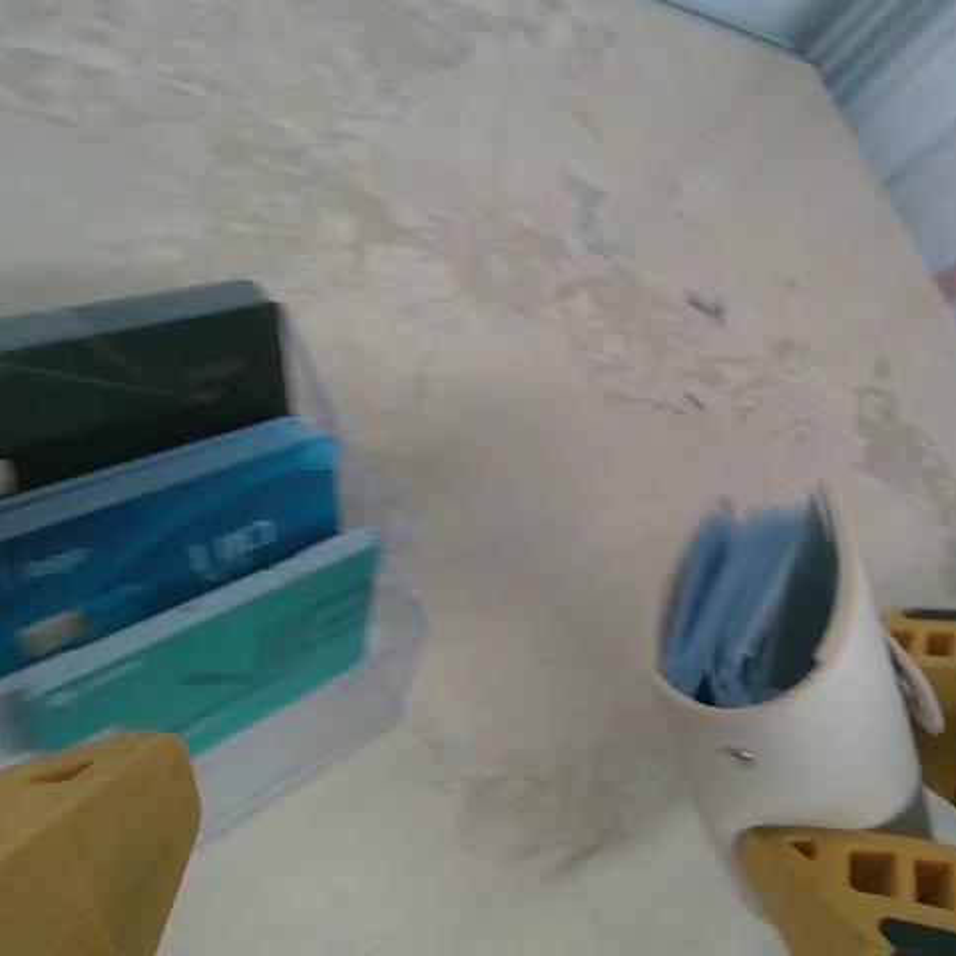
As pictured, is the credit cards at (134, 538) to the right or the left of the gripper fingers?
Left.

With the gripper held still, would the card holder at (811, 698) need to move right to line up with it?
No.

With the card holder at (811, 698) as the reference, is the credit cards at (134, 538) down or up on screen?
Up.

